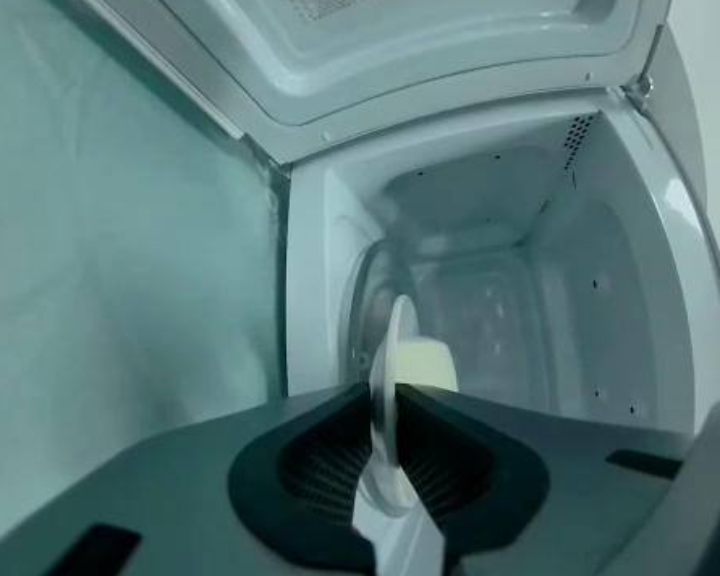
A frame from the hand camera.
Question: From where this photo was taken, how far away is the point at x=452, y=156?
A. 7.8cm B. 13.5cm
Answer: B

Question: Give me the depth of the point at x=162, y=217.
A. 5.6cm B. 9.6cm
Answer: B

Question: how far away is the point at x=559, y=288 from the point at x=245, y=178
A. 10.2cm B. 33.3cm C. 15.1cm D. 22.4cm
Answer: B

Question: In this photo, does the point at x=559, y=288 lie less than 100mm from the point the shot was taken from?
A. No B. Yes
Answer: A

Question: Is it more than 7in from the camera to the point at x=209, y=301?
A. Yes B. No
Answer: B

